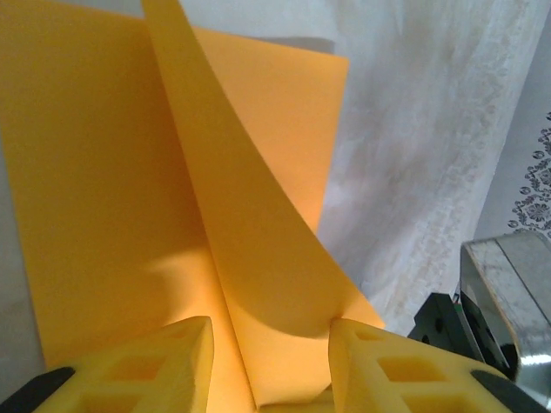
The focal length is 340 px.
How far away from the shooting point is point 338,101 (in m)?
0.131

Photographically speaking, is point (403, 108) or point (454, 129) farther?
point (454, 129)

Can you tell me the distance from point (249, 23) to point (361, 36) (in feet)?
0.199

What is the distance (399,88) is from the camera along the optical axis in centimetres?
17.1

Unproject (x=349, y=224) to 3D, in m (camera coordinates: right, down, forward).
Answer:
(0.037, 0.009, 0.173)

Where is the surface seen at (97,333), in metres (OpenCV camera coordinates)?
(-0.043, 0.030, 0.080)

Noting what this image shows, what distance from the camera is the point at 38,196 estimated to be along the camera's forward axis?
0.204 ft

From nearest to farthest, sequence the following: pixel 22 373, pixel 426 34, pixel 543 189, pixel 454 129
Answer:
pixel 22 373
pixel 426 34
pixel 454 129
pixel 543 189

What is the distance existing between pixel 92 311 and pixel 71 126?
0.138 ft

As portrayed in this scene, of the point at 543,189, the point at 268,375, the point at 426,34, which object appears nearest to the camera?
the point at 268,375

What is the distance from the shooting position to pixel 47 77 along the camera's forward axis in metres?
0.058

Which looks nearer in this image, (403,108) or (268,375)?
(268,375)

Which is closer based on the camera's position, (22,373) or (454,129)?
(22,373)

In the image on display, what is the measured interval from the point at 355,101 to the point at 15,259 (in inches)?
4.95

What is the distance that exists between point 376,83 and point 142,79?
0.364 ft

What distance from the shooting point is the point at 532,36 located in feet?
1.378

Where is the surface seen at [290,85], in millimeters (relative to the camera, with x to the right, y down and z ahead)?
(5, -38, 107)

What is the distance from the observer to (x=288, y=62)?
0.339ft

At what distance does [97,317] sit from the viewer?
79mm

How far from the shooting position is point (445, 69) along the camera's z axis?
8.52 inches

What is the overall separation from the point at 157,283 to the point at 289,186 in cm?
5.6

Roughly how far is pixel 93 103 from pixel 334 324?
0.076m

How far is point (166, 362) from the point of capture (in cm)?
6.7
